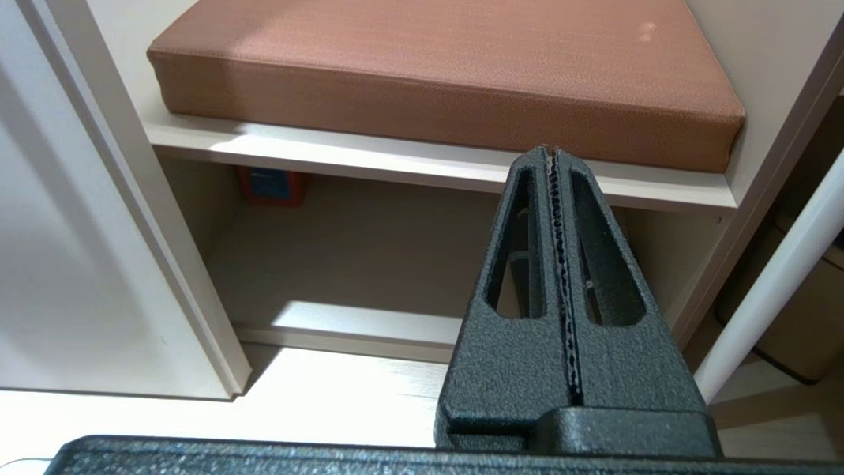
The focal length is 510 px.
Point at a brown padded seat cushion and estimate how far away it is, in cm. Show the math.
Position in the image: (361, 37)
Edges: (181, 17), (725, 76)
Apparent span = √((725 − 181)² + (76 − 17)²) = 547 px
Real span ≈ 66.0 cm
Distance from the camera = focal length × real span / apparent span = 510 × 66.0 / 547 = 61.5 cm
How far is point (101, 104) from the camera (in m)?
0.45
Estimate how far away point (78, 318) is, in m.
0.63
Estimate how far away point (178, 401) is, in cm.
76.5
